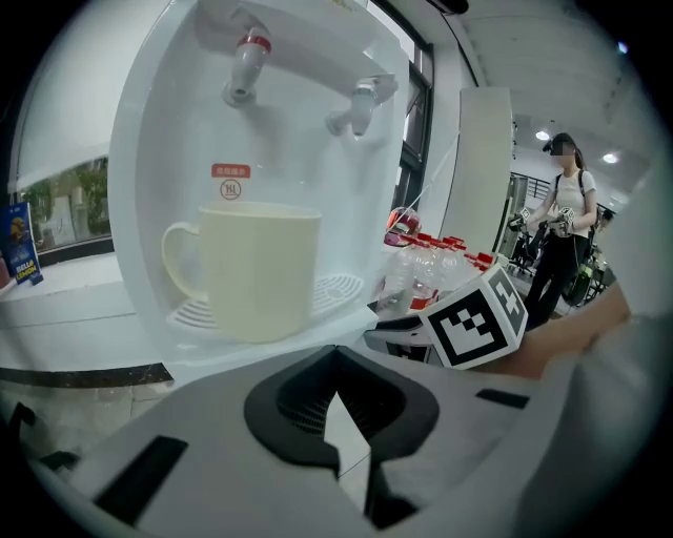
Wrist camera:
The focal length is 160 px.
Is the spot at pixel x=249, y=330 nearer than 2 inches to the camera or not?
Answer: No.
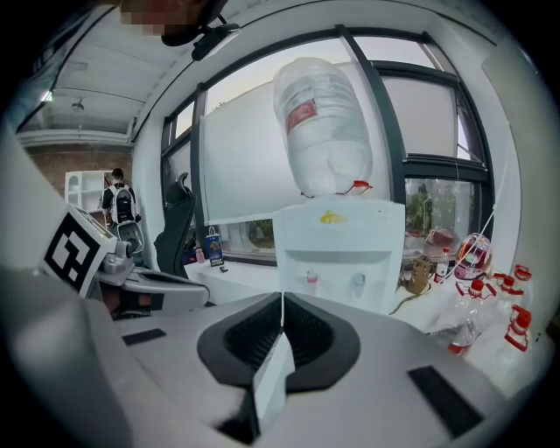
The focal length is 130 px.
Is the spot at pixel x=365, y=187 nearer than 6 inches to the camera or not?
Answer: No.
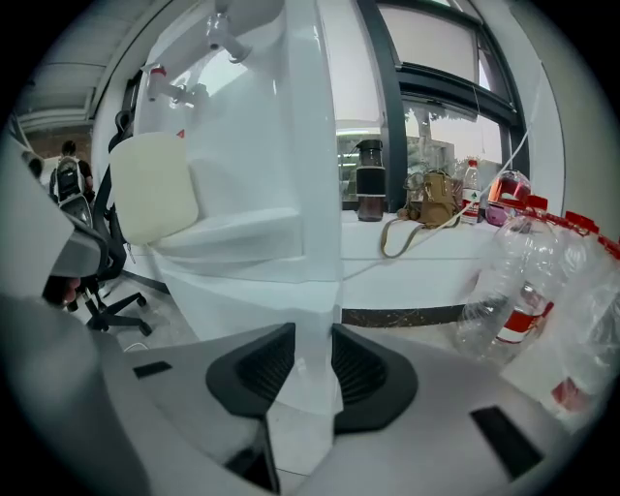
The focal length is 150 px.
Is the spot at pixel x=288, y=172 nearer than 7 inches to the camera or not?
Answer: Yes.
